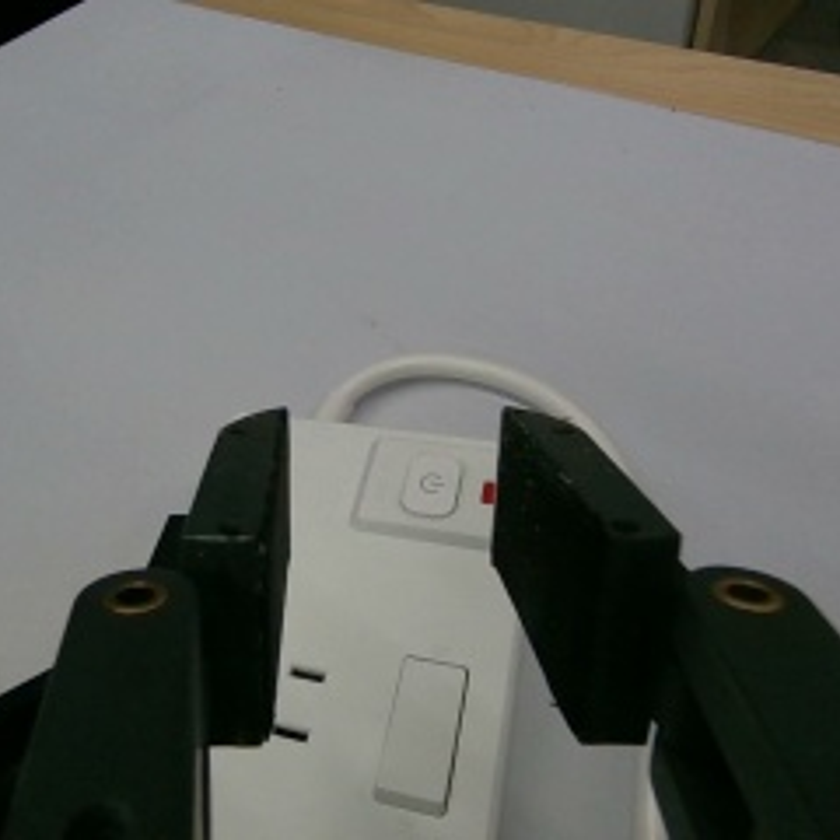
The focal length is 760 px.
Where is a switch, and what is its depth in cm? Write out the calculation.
Pixel: (414, 778)
Edges: (388, 730), (457, 742)
Apparent size = sqrt((457 - 388)**2 + (742 - 730)**2) = 70 px
Actual size ~ 1.4 cm
Distance from the camera = focal length * actual size / apparent size = 760 * 1.4 / 70 = 15.2 cm
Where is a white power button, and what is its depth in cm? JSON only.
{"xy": [435, 474], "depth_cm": 18.9}
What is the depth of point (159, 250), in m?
0.317
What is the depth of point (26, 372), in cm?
27.9
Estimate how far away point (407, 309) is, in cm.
27.0
